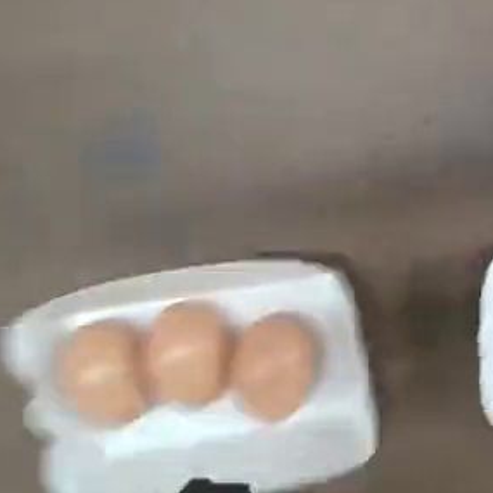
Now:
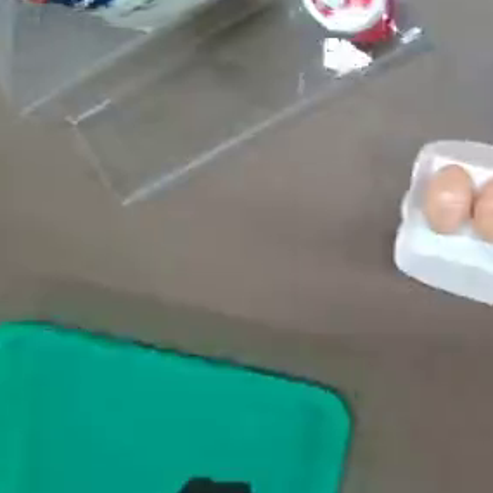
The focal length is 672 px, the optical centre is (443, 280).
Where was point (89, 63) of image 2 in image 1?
out of view
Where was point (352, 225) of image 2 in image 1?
[10, 451]
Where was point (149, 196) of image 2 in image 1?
out of view
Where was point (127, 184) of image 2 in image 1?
out of view
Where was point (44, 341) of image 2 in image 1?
out of view
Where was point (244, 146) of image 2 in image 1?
out of view
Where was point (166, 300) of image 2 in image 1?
out of view
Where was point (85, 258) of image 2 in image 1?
out of view
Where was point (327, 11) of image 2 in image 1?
out of view
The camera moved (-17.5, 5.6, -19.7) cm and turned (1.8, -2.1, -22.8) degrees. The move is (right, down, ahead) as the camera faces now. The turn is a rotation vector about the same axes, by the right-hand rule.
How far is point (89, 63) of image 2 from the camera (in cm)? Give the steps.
Match in image 1: out of view, so can't triangulate
Depth by eye ≈ 55.5 cm
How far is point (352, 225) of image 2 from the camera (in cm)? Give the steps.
Match in image 1: (10, 451)
Lens distortion: small
With the camera's turn undone = (10, 451) rotated by (-1.8, 2.1, 22.8) degrees = (6, 295)
Disparity in x = 6 - 352 = -346 px
Pixels from centre = 6 - 443 = -437 px
Depth = (focal length · move right - pixels from centre · move ahead) / disparity = (672 · (-17.5) - (-437) · (-19.7)) / (-346) = (-11760 - 8608.9) / (-346) = -20368.9 / (-346) = 58.9 cm
